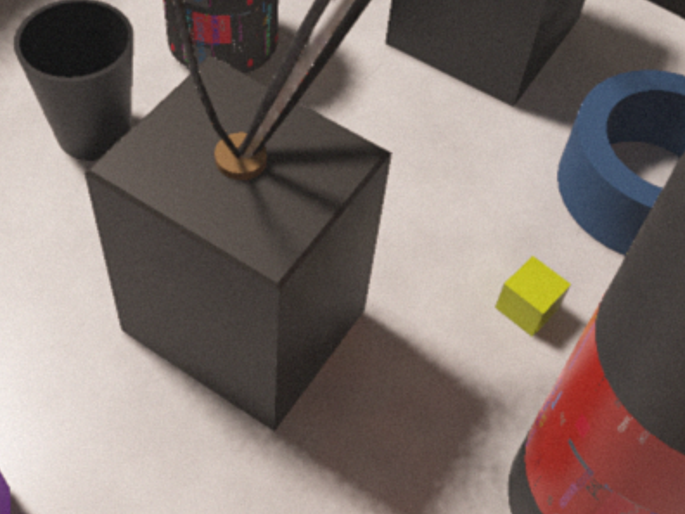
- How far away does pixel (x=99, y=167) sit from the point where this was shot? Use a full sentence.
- Relative to the camera, pixel (x=99, y=167) sits at a depth of 40.4 cm.
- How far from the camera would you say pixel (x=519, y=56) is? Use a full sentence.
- As far as I can tell, pixel (x=519, y=56) is 59.1 cm from the camera.
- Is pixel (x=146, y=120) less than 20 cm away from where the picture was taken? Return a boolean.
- False
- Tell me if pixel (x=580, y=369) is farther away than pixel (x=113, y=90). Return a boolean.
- False
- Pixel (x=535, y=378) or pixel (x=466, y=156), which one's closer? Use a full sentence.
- Between pixel (x=466, y=156) and pixel (x=535, y=378), the one that comes first in depth is pixel (x=535, y=378).
